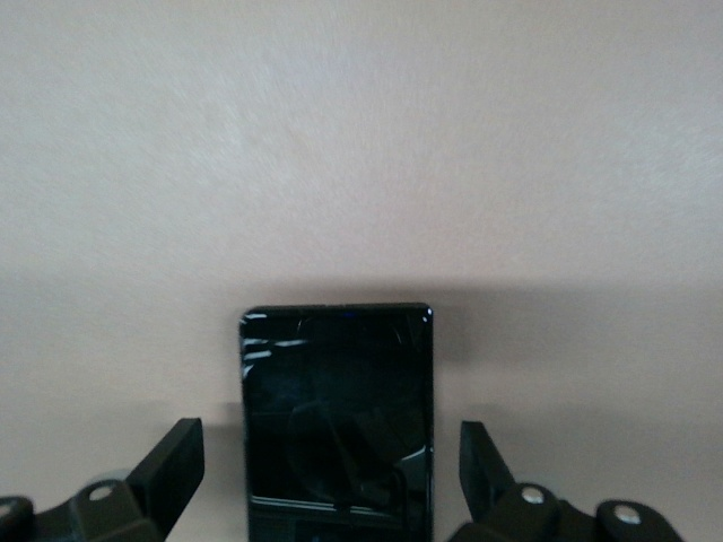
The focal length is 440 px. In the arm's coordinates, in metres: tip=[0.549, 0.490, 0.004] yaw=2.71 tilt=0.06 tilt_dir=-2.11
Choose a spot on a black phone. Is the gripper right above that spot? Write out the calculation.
Black phone: pixel (337, 417)
Going straight down, the gripper lands at: (335, 431)
Offset right in the picture ~ 0.001 m
Offset up in the picture ~ 0.009 m
Picture right, in the arm's axes = (cos(yaw), sin(yaw)) = (cos(2.71), sin(2.71)) = (-0.908, 0.418)
Picture up, in the arm's axes = (-sin(yaw), cos(yaw)) = (-0.418, -0.908)
Move = offset right * picture right + offset up * picture up = 0.001 * (-0.908, 0.418) + 0.009 * (-0.418, -0.908) = (-0.005, -0.008) m
New position = tip + move = (0.549, 0.490) + (-0.005, -0.008) = (0.544, 0.482) m
Distance to move = sqrt((-0.005)**2 + (-0.008)**2) = 0.009 m
Lined up (within 0.02 m)? 0.009 < 0.02, so yes
